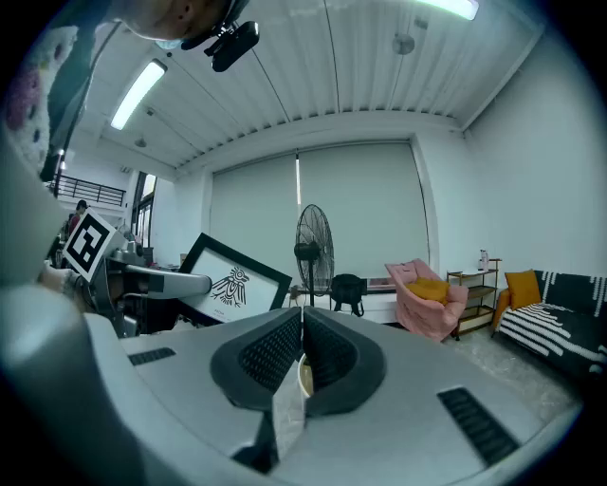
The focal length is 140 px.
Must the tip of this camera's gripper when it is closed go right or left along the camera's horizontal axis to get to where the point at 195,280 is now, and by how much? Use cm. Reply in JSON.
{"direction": "left", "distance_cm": 12.5}

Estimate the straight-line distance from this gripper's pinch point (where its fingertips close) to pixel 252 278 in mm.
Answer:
115

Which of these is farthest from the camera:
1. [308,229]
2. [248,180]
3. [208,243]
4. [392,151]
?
[248,180]

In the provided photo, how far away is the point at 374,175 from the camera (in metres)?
1.723

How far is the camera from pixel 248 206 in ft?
7.097

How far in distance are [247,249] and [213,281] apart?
82.50 inches

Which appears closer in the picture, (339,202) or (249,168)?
(339,202)

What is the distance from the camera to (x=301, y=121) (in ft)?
5.657

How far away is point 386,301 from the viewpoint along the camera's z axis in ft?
4.790

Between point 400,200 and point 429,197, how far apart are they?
376 mm

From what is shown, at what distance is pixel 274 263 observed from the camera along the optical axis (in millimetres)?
2002

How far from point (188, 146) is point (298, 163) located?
2038 millimetres

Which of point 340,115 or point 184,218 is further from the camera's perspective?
point 184,218

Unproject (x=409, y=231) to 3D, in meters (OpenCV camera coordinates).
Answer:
(1.335, -0.098, 1.582)

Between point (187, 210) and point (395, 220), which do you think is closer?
point (395, 220)

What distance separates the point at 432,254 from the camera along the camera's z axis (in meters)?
1.415

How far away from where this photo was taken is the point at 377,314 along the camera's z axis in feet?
4.757

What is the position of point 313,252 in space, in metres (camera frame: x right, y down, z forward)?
(0.078, 0.118, 1.189)

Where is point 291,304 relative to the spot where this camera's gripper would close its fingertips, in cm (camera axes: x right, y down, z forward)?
(-15.1, 77.2, 160.5)

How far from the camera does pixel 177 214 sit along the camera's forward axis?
7.691 feet

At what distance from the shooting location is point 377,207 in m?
1.700

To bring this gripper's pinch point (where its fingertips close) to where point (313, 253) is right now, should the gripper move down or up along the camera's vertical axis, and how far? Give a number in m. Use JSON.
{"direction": "down", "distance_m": 0.073}

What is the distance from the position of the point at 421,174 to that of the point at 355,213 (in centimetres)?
109.3

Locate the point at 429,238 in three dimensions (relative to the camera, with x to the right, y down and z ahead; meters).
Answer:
(1.602, -0.002, 1.494)

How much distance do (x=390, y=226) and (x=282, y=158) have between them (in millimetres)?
1851

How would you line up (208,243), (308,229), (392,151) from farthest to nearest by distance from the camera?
(392,151) → (308,229) → (208,243)

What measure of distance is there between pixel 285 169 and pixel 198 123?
1541 millimetres
